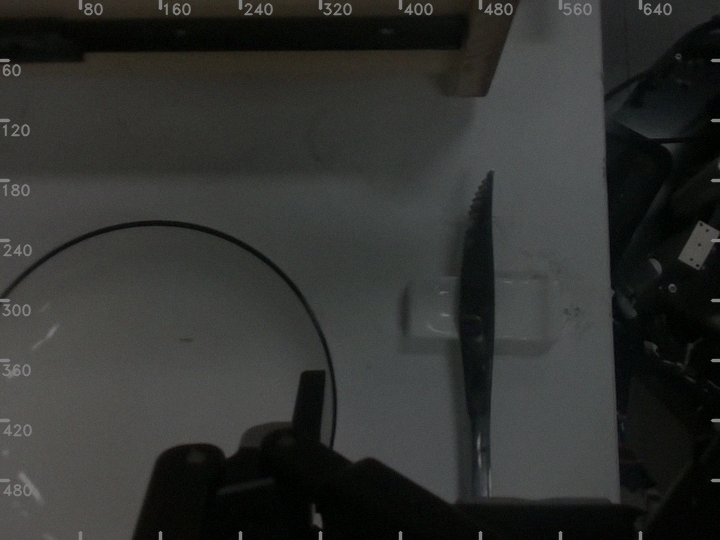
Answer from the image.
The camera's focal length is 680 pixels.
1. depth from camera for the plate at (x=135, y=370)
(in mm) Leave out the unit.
330
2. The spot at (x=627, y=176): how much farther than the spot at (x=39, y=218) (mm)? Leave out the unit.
370
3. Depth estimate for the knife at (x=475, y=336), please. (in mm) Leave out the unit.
308
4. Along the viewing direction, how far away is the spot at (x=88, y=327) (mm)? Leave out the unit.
335
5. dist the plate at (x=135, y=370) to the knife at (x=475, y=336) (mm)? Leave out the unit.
163
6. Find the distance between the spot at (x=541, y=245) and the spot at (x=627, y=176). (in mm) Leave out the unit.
440
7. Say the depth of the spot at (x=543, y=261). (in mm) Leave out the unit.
333
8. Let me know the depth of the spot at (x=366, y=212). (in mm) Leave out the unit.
344
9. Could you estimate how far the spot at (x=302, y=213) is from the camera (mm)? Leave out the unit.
345
